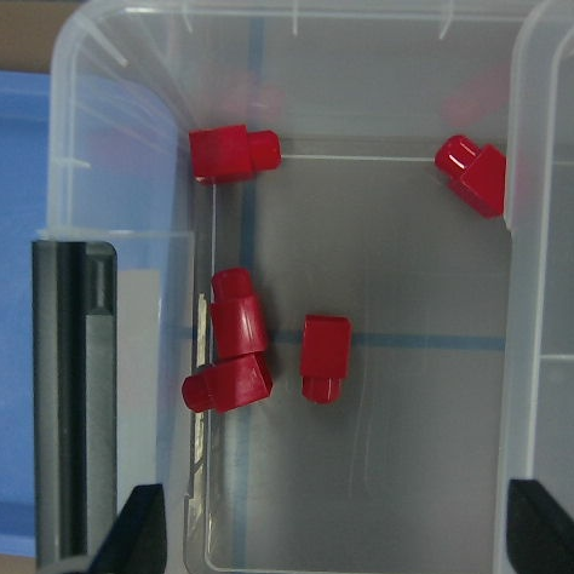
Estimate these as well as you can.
Which side of the image, left or right, is nearer to the box at pixel (122, 55)? left
From the camera's view, does the slanted blocks add to the count of things on the gripper's right side? no
For the slanted blocks to switch to the other side of the gripper, must it move right or left in the camera's view? right
